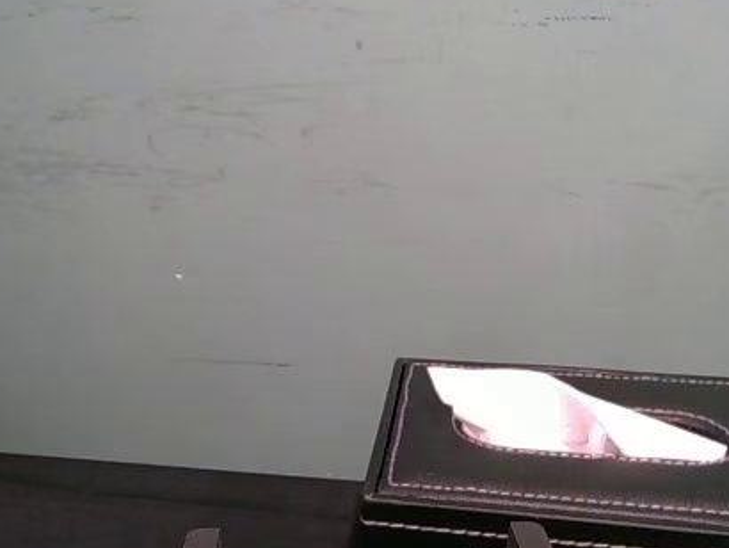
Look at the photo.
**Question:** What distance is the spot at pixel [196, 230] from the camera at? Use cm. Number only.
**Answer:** 66.2

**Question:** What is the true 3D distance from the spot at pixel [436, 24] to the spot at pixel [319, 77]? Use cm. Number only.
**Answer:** 10.5

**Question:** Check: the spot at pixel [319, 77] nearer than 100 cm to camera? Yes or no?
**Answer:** yes

